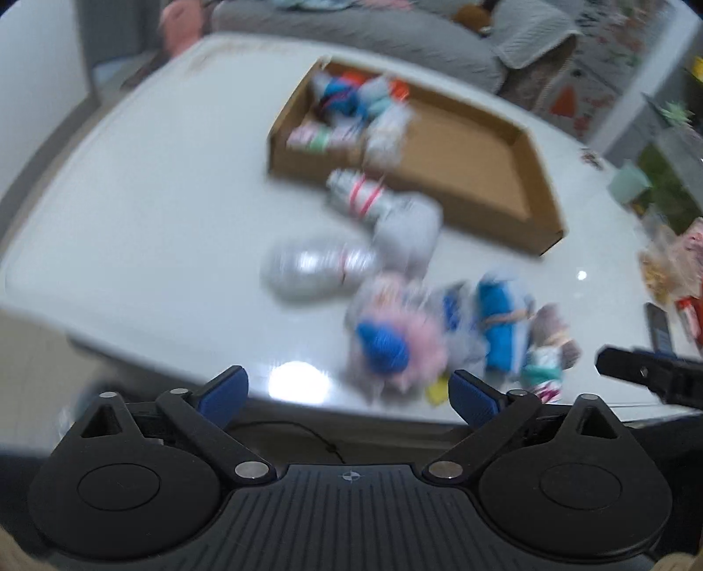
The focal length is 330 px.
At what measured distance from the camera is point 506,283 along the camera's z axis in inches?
9.69

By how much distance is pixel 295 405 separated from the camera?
213mm

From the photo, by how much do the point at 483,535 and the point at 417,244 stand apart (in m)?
0.221

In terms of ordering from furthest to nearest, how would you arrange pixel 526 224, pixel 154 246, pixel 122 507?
pixel 526 224 → pixel 154 246 → pixel 122 507

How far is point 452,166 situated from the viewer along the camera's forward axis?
35.7 centimetres

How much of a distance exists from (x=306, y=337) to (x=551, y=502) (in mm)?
203

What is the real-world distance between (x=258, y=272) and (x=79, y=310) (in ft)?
0.513

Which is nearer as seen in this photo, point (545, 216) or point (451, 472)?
point (451, 472)

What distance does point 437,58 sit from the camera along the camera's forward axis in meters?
0.926

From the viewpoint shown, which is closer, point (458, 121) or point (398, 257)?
point (398, 257)

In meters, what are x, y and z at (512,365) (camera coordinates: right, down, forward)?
(0.125, 0.055, 0.232)

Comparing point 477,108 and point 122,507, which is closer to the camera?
point 122,507

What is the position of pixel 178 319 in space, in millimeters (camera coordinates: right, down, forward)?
(-129, 18, 212)

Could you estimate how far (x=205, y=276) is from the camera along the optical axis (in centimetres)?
23.0

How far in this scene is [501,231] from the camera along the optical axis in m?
0.327

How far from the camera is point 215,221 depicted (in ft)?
0.824

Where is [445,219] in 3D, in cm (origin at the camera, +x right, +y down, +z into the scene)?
(9.2, -7.7, 31.8)

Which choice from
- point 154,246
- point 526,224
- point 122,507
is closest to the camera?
point 122,507

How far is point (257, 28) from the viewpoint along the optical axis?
80.7cm

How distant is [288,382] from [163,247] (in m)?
0.148

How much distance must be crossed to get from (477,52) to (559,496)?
1.335 m

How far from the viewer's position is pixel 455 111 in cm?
41.5

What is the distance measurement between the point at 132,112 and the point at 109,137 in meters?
0.051
